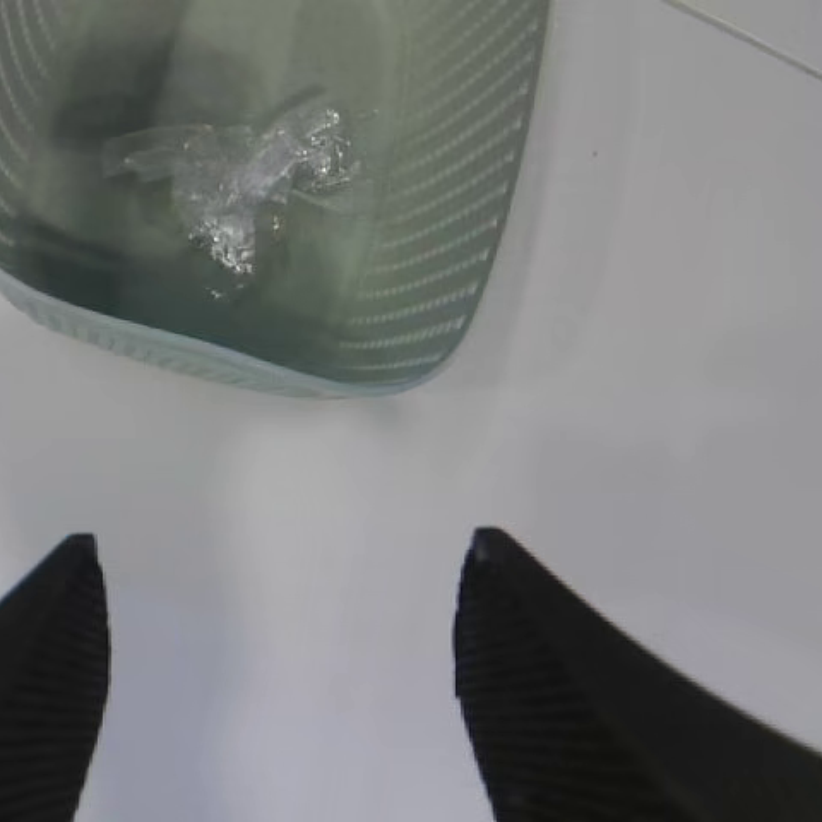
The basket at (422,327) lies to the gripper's right.
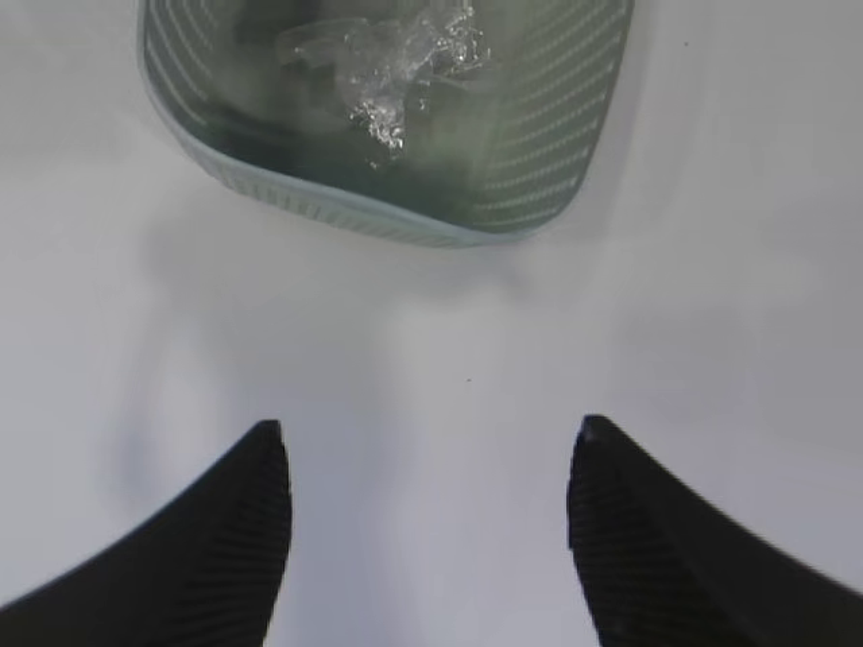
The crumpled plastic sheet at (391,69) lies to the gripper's left.
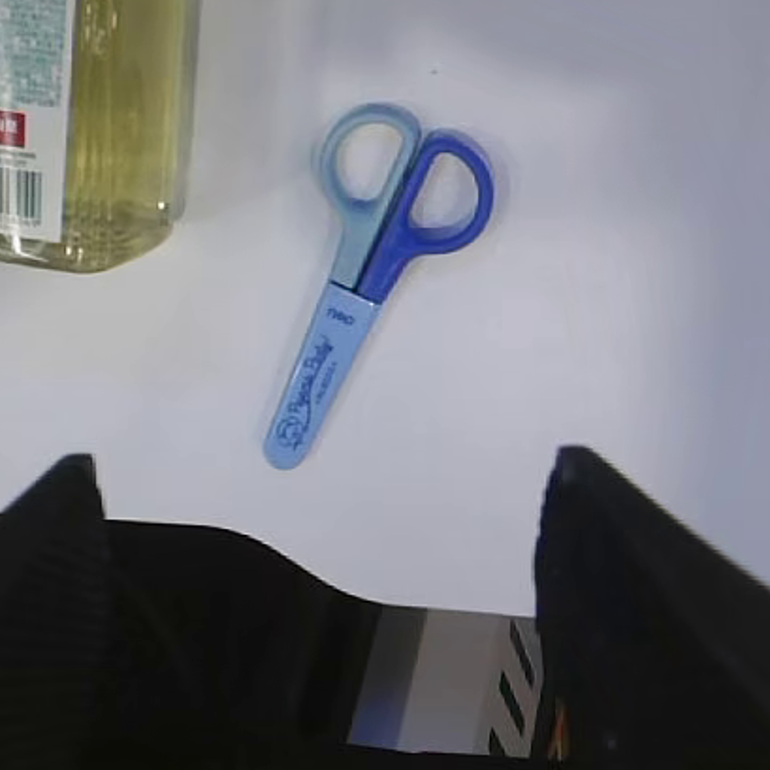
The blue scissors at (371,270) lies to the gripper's right.
